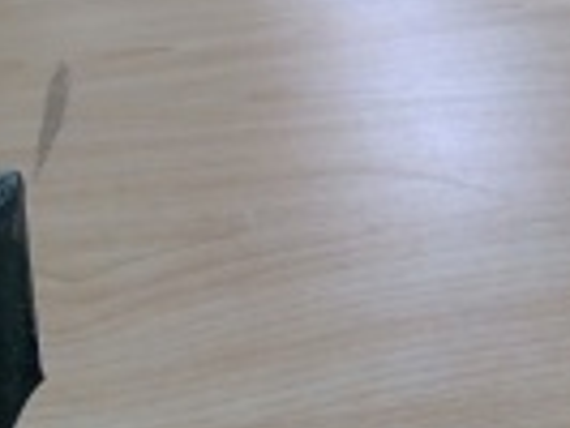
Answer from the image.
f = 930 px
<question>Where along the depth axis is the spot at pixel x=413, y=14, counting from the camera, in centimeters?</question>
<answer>Somewhere near 47.0 cm.</answer>
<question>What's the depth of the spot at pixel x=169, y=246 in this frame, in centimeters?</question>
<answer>I'd say 34.7 cm.</answer>
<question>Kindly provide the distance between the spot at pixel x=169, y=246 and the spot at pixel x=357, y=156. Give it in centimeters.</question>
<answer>About 8.8 cm.</answer>
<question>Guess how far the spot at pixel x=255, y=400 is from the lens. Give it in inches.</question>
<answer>The spot at pixel x=255, y=400 sits about 11.2 in away.</answer>
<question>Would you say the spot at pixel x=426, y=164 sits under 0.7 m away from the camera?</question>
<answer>yep</answer>
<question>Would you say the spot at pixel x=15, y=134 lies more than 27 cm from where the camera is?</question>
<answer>yep</answer>
